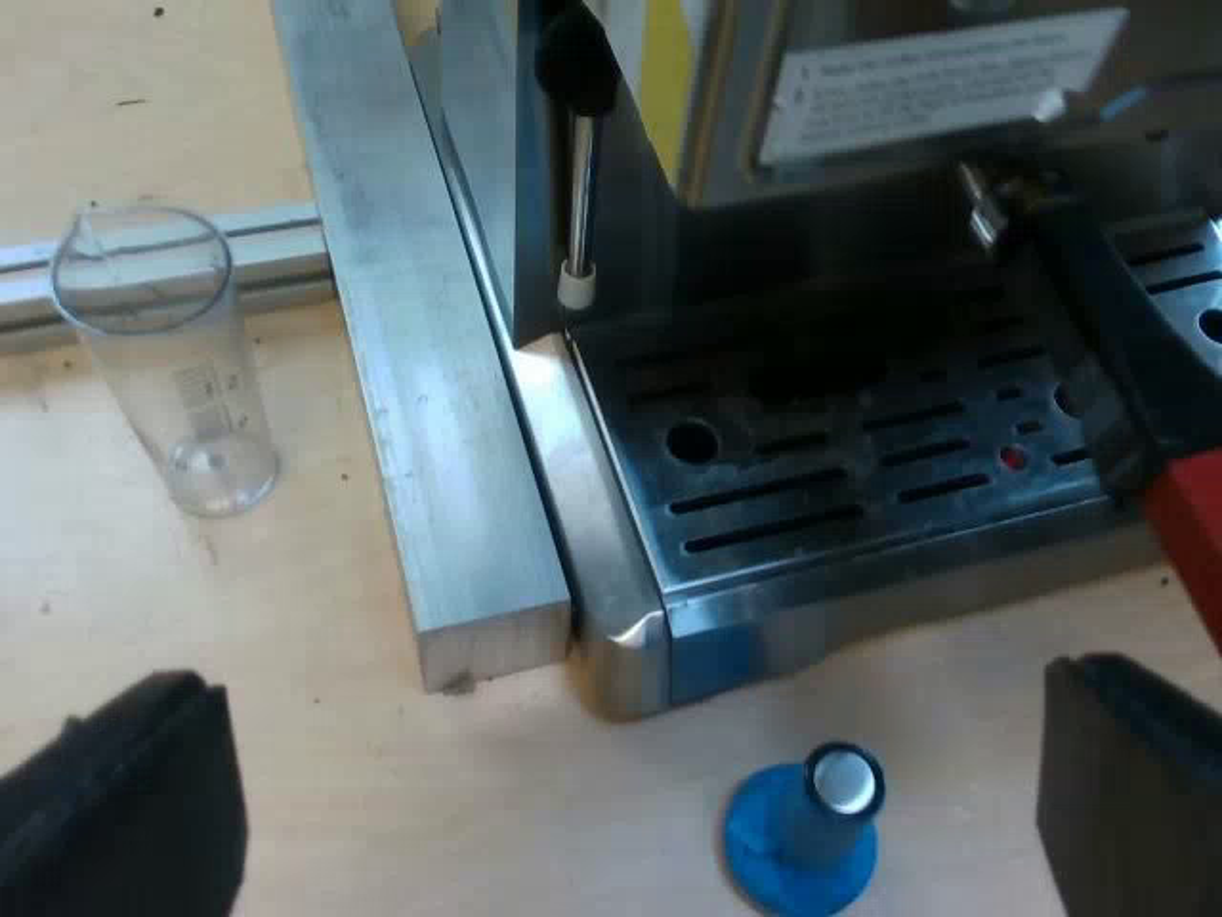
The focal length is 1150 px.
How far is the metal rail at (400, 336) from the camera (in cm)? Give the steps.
Physical span: about 5.1 cm
Endpoints: (352, 348), (488, 317)
Span in pixels = sqrt((488 - 352)^2 + (348 - 317)^2) = 139 px
Depth = focal length * physical span / span in pixels = 1150 * 5.1 / 139 = 42.2 cm
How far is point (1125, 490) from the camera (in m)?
0.26
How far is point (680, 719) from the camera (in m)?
0.41
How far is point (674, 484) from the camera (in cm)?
39.7
